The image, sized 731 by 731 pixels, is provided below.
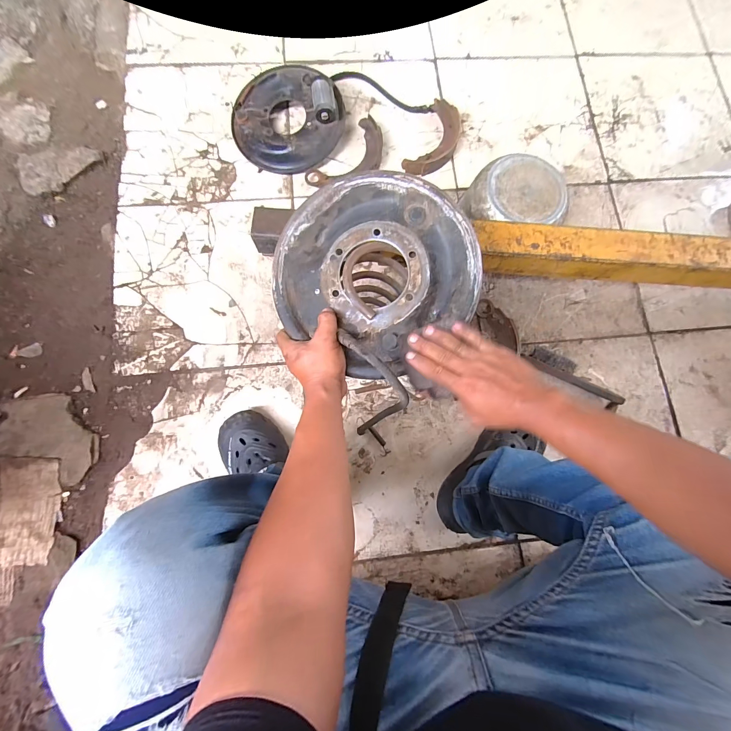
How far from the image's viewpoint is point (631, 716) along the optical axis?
0.265 meters

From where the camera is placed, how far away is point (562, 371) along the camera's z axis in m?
0.707

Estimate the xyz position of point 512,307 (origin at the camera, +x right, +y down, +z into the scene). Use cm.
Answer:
(33.9, -13.5, 76.1)

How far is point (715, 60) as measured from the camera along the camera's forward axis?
35.58 inches

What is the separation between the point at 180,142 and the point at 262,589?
3.156 feet

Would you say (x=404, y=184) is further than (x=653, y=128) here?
No

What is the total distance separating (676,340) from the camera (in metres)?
0.765

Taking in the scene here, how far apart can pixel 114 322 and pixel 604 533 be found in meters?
0.902

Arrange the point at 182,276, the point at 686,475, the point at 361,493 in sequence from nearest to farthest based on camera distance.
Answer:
the point at 686,475 < the point at 361,493 < the point at 182,276

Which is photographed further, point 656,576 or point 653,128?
point 653,128

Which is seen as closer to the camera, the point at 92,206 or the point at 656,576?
the point at 656,576

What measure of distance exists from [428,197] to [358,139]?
51.6cm

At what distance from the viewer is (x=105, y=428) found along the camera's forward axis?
667mm

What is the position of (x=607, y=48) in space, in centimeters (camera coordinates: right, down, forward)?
(65.5, -85.9, 89.1)

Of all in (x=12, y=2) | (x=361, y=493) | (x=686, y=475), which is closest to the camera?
(x=686, y=475)

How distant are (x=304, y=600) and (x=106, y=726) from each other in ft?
0.381

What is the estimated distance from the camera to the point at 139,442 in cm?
66.2

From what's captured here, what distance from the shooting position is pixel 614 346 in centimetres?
76.4

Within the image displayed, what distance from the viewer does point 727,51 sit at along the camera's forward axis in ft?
2.983

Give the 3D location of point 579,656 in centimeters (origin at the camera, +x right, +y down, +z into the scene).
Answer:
(18.3, 24.9, 28.1)

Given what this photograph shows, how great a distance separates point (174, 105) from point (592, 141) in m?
1.051

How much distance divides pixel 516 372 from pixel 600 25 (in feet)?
3.850

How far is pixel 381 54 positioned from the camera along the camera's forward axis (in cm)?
85.9
